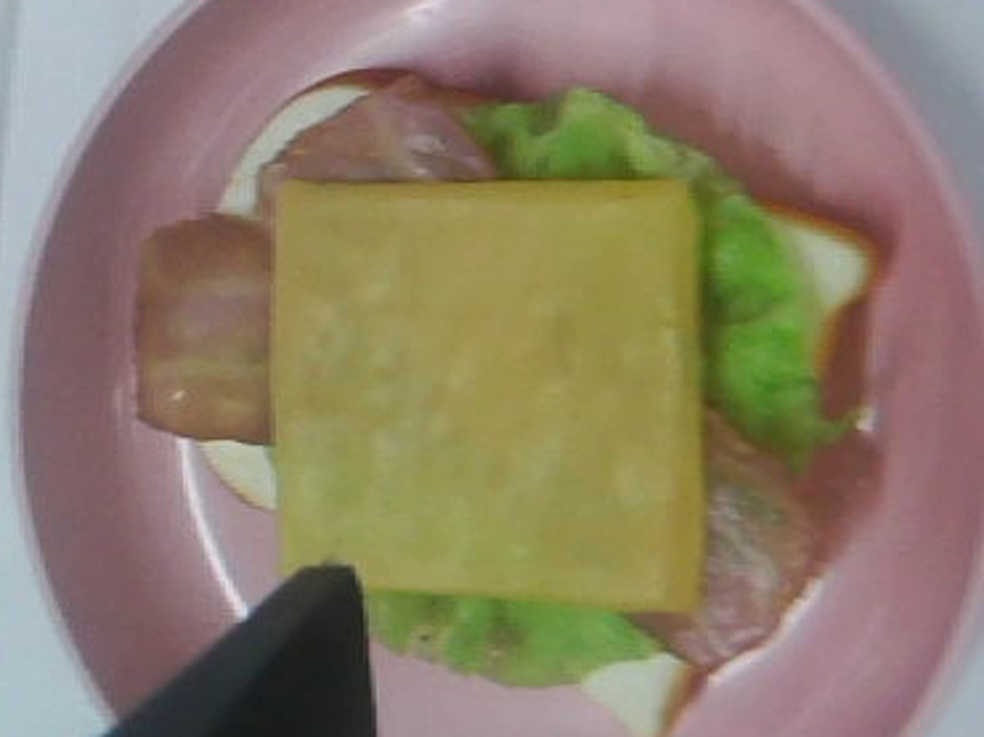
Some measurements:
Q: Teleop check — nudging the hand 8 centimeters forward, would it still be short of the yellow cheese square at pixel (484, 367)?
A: Yes
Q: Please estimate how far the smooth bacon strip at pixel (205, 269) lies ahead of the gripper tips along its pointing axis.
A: 15.7 centimeters
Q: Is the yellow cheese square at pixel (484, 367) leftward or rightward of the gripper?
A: Left
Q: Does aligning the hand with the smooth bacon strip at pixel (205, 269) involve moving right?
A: No
